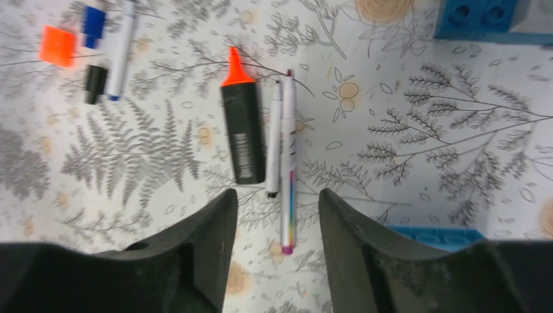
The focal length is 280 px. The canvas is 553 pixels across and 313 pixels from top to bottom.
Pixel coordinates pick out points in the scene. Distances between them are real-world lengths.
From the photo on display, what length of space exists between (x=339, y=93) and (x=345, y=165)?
1.98 inches

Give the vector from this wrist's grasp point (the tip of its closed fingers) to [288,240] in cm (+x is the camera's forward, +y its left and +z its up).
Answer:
(5.9, -0.8, -4.2)

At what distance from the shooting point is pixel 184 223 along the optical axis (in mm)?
97

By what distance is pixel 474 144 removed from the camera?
175mm

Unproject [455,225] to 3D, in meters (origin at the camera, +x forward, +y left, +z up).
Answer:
(0.183, -0.115, -0.043)

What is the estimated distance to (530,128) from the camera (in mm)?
166

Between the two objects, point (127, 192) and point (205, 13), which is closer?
point (205, 13)

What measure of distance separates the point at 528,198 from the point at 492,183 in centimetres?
2.1

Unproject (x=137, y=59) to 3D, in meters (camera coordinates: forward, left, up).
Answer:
(0.239, 0.121, 0.086)

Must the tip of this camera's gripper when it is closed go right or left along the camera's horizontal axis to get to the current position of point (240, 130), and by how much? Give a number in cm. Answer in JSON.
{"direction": "left", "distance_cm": 2.7}

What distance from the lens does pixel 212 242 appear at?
94 mm

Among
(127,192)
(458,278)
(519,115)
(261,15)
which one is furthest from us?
(127,192)

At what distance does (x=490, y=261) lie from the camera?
33mm

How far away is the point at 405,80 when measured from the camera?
0.599 feet

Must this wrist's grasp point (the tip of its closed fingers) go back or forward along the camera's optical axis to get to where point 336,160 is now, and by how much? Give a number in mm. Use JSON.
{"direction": "forward", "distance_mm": 51}

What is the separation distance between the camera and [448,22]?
15.9 centimetres

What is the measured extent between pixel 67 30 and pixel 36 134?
11.0 centimetres

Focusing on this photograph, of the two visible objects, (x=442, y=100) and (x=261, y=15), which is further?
(x=261, y=15)

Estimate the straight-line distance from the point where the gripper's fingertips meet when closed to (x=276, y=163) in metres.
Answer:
0.06

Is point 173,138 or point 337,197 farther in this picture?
point 173,138

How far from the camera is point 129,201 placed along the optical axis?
0.26 meters

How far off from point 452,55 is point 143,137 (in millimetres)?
242

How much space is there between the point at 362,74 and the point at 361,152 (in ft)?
0.17

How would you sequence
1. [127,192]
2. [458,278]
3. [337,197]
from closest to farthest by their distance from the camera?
[458,278] → [337,197] → [127,192]

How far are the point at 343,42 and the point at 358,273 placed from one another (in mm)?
161

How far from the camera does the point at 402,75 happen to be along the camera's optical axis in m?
0.18

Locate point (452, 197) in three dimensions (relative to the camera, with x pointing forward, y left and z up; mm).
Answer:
(182, -113, -25)
